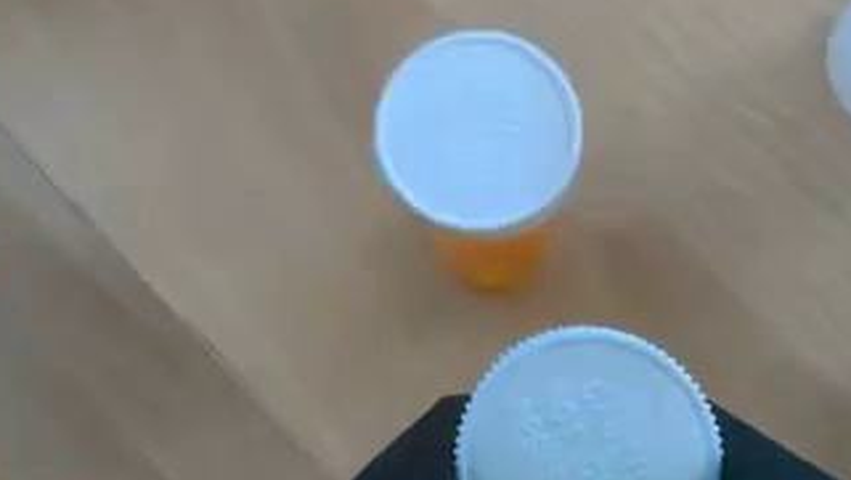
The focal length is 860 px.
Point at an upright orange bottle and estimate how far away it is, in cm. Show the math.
Pixel: (483, 163)
Opposite edges: (374, 116), (567, 190)
Span in the image = √((567 − 374)² + (190 − 116)²) = 207 px
True span ≈ 2.6 cm
Distance from the camera = focal length × true span ÷ span in the image = 860 × 2.6 ÷ 207 = 10.8 cm
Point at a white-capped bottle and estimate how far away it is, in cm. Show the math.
Pixel: (587, 462)
Opposite edges: (457, 465), (722, 465)
Span in the image = 722 − 457 = 265 px
True span ≈ 2.6 cm
Distance from the camera = focal length × true span ÷ span in the image = 860 × 2.6 ÷ 265 = 8.4 cm
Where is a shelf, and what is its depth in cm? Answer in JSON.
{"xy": [27, 202], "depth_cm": 32.2}
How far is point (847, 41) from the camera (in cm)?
16.4
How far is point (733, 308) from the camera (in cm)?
16.5
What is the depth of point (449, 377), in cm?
16.4
